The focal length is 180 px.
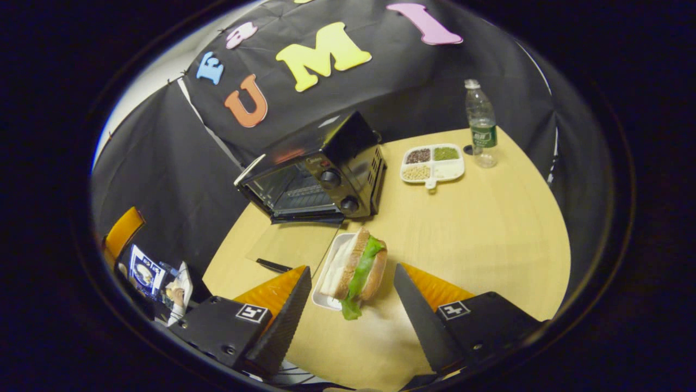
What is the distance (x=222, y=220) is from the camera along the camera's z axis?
3.295 ft

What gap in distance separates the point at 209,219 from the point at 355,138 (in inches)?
49.90

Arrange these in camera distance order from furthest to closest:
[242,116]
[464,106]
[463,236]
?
[242,116] → [464,106] → [463,236]

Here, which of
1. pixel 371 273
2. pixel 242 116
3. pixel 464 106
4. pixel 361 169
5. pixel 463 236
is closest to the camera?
pixel 371 273

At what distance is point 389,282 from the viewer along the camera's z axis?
0.250 meters

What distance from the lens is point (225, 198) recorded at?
3.008ft

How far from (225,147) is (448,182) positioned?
1122mm

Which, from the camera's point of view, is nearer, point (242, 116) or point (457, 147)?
point (457, 147)

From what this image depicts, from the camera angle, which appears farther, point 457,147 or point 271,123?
point 271,123

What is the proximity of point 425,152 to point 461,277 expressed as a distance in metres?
0.380

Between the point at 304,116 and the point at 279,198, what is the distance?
0.426 m

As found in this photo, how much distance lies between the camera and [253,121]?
0.717 metres

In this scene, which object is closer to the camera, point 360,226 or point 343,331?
point 343,331

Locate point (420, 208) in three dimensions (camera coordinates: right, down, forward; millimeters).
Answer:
(144, 22, 337)

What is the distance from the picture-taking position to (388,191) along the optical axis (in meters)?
0.421

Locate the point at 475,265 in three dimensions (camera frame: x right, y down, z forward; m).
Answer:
(0.191, 0.113, 0.197)

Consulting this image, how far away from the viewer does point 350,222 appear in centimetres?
40.0

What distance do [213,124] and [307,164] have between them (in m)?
0.913

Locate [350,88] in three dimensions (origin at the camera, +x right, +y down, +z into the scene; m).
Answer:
(0.004, -0.459, 0.523)

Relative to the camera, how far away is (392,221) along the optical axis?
34.8 cm

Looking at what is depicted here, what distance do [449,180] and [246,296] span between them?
16.41 inches

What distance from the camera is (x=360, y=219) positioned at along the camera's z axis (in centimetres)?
39.3

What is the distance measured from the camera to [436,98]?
447 mm
